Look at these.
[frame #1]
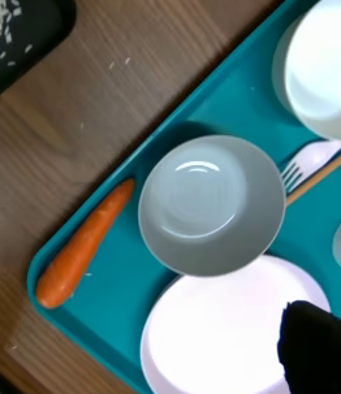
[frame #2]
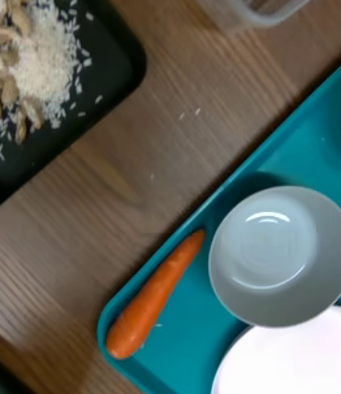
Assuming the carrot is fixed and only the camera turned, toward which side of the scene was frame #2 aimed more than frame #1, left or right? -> left
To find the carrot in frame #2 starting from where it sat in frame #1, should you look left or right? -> right
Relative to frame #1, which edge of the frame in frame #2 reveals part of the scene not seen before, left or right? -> left
